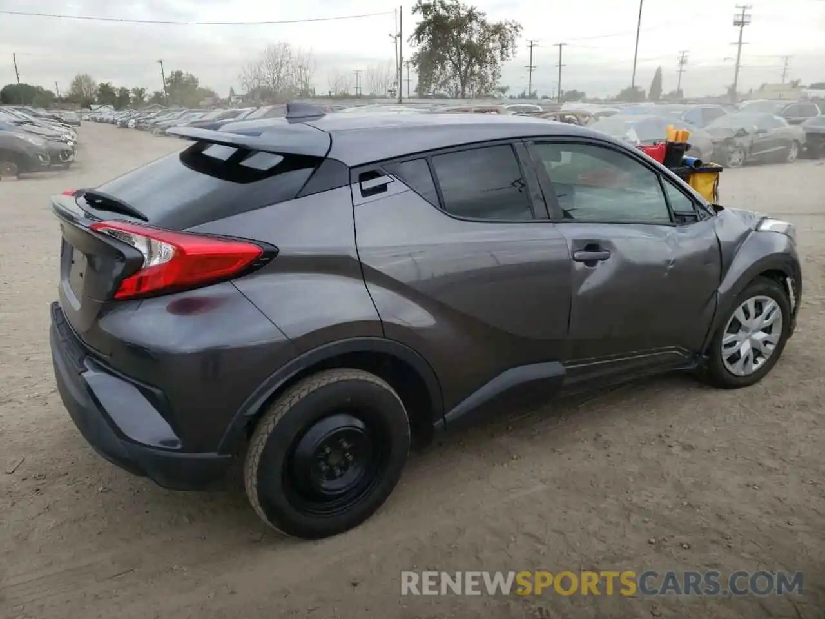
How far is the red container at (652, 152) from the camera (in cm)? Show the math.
Endpoints: (638, 148), (666, 148)
Actual span ≈ 25.7 cm
Span in the image = 666 − 638 = 28 px
Focal length ≈ 630 px
Distance from the camera = focal length × actual span / span in the image = 630 × 25.7 / 28 = 578.2 cm
